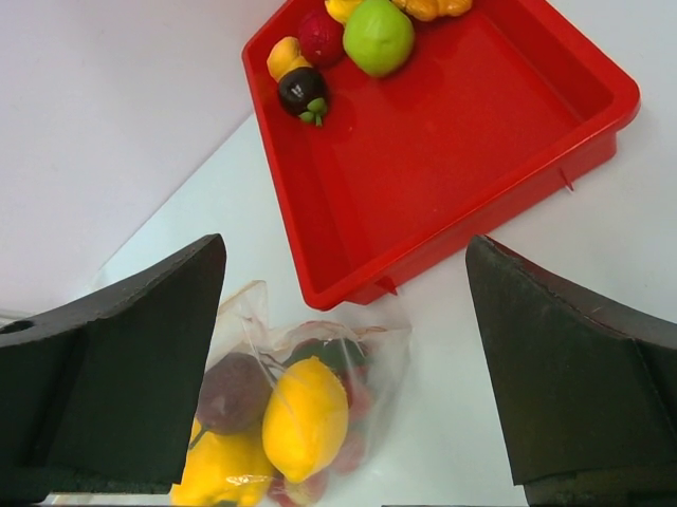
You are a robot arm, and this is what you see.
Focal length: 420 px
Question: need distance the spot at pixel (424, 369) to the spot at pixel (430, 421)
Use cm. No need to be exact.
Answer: 5 cm

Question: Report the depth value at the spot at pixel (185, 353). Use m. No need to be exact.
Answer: 0.11 m

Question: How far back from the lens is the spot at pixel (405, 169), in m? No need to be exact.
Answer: 0.45 m

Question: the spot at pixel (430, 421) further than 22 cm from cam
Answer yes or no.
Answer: yes

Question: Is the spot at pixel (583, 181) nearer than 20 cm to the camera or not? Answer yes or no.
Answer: no

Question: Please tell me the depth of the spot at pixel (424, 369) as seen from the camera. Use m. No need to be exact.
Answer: 0.38 m

